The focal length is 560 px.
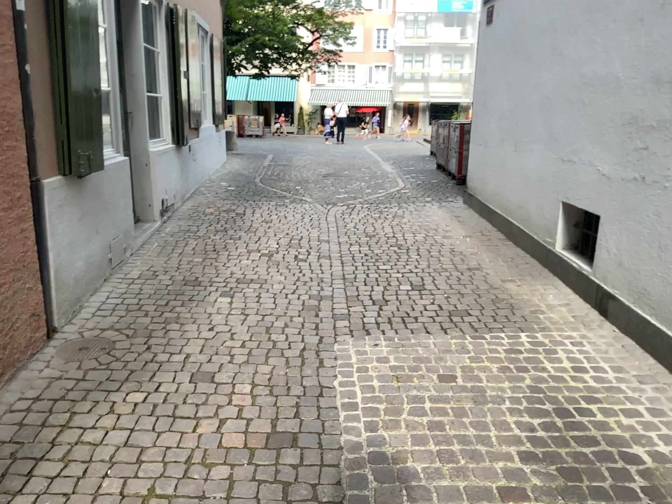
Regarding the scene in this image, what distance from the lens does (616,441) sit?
231cm

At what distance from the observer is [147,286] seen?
397cm

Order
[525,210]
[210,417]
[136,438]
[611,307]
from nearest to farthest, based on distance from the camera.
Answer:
[136,438]
[210,417]
[611,307]
[525,210]

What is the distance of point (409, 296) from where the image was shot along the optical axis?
3.92 m

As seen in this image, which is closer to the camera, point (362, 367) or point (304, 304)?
point (362, 367)

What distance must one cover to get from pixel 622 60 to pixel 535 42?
1.56 metres

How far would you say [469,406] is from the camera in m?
2.55

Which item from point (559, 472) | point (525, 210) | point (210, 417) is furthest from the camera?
point (525, 210)

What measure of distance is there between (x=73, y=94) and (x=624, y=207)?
332 cm

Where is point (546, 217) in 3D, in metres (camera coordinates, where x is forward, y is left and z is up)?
(4.50, -1.74, 0.28)

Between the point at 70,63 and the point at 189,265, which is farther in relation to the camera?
the point at 189,265

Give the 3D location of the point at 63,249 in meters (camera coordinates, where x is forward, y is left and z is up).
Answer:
(3.24, 1.55, 0.02)

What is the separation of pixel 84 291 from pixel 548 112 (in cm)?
374

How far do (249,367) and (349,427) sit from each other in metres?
0.72

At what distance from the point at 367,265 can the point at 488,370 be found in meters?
1.88

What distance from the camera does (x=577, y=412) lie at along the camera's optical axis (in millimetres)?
2510

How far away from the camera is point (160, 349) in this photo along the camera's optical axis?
9.98ft

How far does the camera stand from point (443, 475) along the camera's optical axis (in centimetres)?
211

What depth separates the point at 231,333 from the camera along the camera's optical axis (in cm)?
328

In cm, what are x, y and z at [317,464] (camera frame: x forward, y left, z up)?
(217, 5, -83)

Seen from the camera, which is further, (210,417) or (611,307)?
(611,307)

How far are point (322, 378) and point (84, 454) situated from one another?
1.13 meters

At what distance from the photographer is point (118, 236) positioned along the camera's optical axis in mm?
4281
